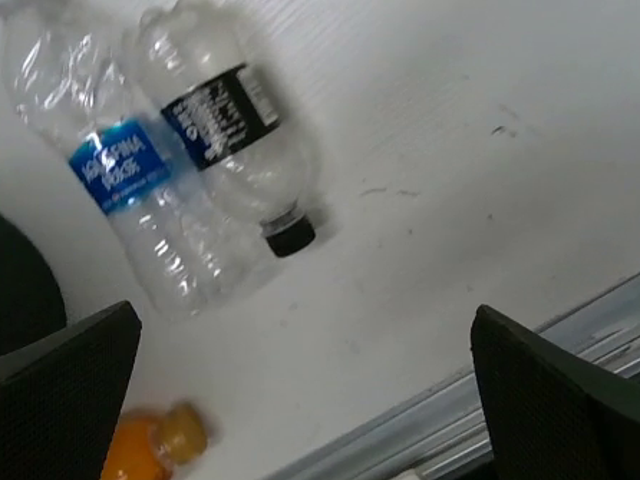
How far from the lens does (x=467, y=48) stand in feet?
1.07

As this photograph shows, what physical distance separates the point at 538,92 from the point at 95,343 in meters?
0.29

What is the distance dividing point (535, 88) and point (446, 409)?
9.06 inches

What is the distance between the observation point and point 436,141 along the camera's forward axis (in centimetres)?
34.5

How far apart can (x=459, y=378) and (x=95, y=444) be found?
1.043 feet

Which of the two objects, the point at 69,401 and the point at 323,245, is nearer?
the point at 69,401

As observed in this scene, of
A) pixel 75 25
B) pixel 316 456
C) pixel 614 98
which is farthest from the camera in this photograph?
pixel 316 456

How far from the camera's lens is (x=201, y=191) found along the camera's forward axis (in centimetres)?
36.9

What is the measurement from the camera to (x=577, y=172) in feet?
1.11

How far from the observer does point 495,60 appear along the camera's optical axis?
32.5 cm

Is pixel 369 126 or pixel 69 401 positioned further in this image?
pixel 369 126

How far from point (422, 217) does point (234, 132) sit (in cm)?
13.3

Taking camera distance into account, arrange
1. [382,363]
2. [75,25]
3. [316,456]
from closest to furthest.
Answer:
1. [75,25]
2. [382,363]
3. [316,456]

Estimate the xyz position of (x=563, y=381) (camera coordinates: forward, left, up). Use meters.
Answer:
(0.090, -0.040, -0.023)

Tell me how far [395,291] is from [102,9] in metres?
0.26

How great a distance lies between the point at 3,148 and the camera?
1.279ft

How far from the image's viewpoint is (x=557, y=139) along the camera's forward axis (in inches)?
13.17

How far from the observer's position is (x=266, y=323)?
0.40 metres

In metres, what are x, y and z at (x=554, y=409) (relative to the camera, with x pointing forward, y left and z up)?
(0.093, -0.039, -0.028)

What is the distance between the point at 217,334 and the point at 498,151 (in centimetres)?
23.3

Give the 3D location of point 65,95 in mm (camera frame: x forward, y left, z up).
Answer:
(370, 167, 95)

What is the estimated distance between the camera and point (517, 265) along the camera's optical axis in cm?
36.4

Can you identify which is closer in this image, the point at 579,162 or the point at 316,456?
the point at 579,162
